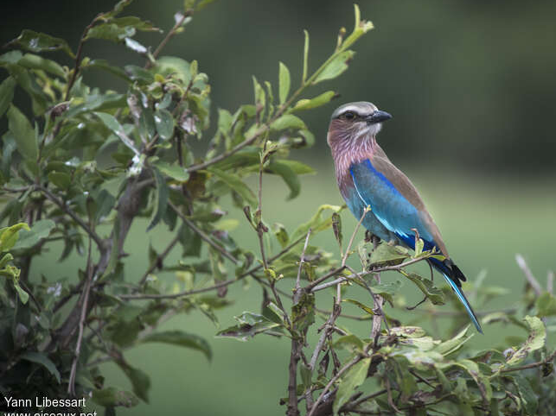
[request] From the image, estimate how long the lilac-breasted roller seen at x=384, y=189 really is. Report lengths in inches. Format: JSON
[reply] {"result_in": 11.1}
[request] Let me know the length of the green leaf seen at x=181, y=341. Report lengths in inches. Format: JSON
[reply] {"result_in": 2.7}
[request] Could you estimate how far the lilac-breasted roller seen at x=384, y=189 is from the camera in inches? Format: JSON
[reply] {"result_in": 46.4}
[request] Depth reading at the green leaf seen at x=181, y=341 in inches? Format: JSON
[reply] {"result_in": 47.5}
